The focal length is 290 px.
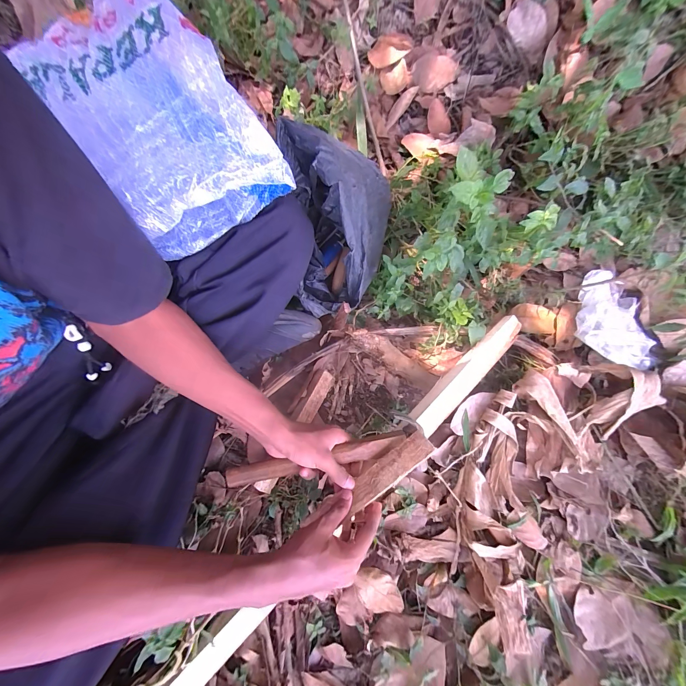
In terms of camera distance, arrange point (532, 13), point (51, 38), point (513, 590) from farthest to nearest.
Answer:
point (532, 13)
point (513, 590)
point (51, 38)

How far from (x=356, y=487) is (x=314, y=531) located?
0.08 m

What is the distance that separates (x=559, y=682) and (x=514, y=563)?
6.47 inches

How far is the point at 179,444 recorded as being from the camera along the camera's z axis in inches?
15.44

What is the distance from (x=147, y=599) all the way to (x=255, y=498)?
207 millimetres

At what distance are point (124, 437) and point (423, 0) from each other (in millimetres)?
947

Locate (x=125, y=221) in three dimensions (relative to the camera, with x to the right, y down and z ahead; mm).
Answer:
(-202, -113, 268)

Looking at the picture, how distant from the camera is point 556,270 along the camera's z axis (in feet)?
1.92

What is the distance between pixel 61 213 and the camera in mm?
215

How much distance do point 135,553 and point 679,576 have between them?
0.71 metres

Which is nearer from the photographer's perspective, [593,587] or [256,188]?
[256,188]

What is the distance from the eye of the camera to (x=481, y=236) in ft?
1.24

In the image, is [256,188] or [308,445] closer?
[256,188]

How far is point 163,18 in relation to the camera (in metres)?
0.24

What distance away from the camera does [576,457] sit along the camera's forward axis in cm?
44.0

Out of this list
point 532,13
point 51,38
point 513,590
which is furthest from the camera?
point 532,13

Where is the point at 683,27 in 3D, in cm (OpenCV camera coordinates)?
(69.1, -64.1, 58.5)

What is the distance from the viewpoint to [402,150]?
58.3cm

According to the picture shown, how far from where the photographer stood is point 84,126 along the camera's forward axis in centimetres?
26.5

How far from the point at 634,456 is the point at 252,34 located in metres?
1.01

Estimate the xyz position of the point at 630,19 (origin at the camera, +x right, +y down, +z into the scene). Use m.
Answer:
(0.541, -0.610, 0.543)

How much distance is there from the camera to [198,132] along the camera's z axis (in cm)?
24.6

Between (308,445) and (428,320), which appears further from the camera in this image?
(428,320)
